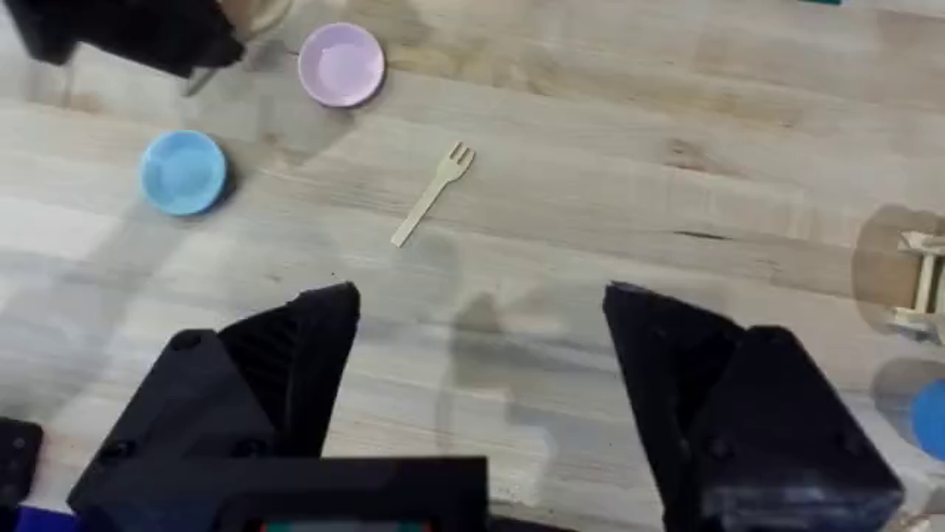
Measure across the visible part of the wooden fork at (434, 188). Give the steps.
Real size ≈ 11.0 cm
Edge pixels: (391, 241), (468, 148)
Apparent size = √((468 - 391)² + (241 - 148)²) = 121 px
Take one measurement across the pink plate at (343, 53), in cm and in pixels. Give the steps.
Real size ≈ 7.9 cm
Edge pixels: (299, 64), (384, 64)
Apparent size = 384 - 299 = 85 px
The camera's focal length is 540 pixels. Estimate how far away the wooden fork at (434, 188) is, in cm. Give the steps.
Distance = focal length × real size / apparent size = 540 × 11.0 / 121 = 49.1 cm
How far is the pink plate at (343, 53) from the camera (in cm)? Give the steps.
Distance = focal length × real size / apparent size = 540 × 7.9 / 85 = 50.2 cm
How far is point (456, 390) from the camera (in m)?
0.480
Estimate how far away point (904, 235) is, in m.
0.475
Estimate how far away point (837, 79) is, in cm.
49.4
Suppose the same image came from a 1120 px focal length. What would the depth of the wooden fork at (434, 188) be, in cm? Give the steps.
Distance = focal length × real size / apparent size = 1120 × 11.0 / 121 = 101.8 cm
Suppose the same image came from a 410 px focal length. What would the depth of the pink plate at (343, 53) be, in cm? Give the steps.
Distance = focal length × real size / apparent size = 410 × 7.9 / 85 = 38.1 cm
